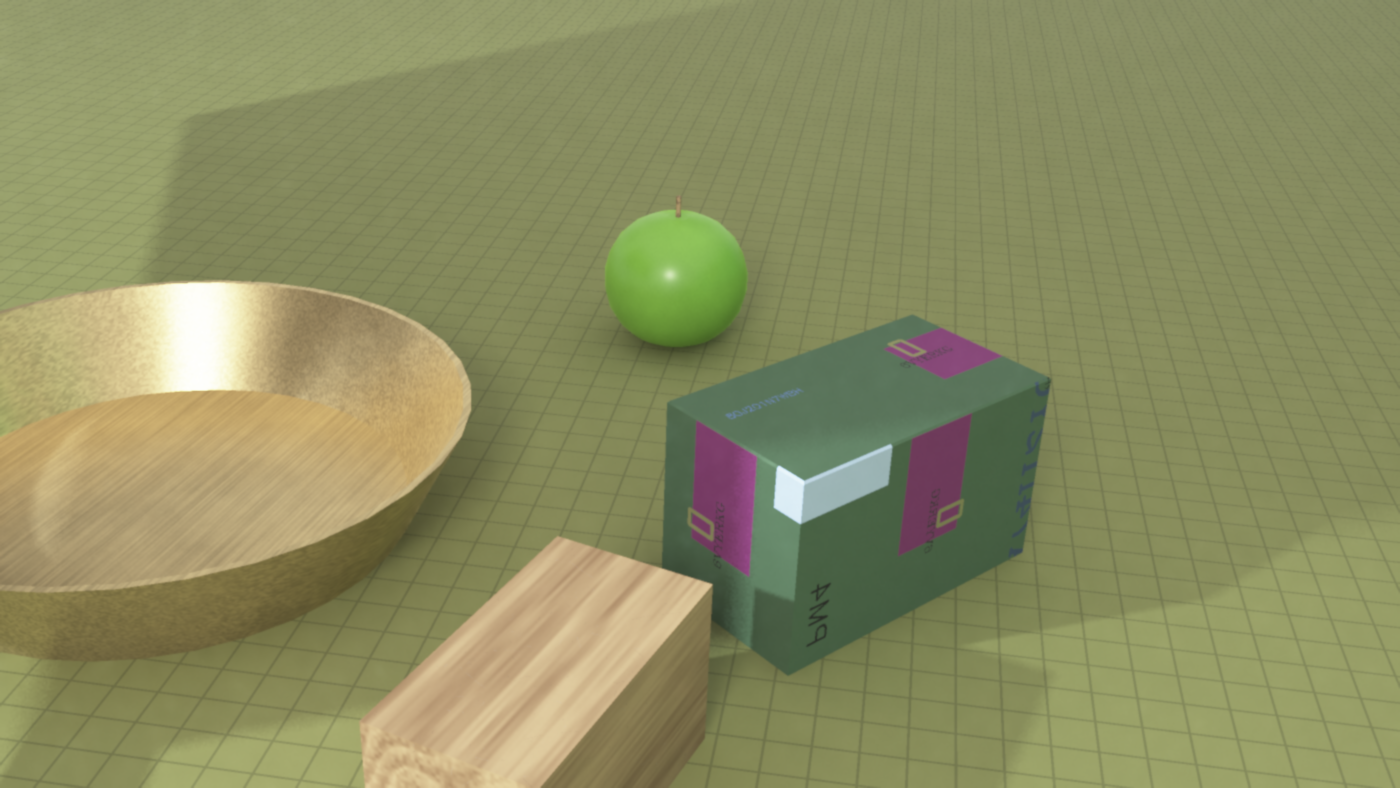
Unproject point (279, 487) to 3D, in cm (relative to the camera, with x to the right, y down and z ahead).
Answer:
(-16.7, 3.7, 59.3)

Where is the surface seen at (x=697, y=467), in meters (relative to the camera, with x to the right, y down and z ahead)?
(-0.001, 0.025, 0.512)

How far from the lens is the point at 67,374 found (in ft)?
2.110

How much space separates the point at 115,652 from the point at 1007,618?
12.15 inches

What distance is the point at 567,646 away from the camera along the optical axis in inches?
16.52

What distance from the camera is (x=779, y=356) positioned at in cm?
72.5

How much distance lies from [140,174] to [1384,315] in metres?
0.724

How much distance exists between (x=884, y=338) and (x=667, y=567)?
120mm

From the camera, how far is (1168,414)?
0.686 m

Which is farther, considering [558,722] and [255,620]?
[255,620]

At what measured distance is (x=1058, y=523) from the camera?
0.599 meters

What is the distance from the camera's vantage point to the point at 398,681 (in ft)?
1.628

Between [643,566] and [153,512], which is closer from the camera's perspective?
[643,566]

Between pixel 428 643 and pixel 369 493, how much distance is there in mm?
97

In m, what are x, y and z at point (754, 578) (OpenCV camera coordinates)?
(0.018, 0.062, 0.505)

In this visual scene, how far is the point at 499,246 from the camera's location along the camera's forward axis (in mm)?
835

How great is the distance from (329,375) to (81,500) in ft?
0.392

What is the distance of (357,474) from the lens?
60.4cm

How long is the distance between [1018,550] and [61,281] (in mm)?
506

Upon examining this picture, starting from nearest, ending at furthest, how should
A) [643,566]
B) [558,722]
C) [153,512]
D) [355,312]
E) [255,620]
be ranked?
[558,722]
[643,566]
[255,620]
[153,512]
[355,312]

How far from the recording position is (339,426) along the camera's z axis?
639 millimetres

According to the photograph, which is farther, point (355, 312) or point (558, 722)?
point (355, 312)

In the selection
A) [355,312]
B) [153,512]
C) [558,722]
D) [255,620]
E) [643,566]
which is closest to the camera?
[558,722]
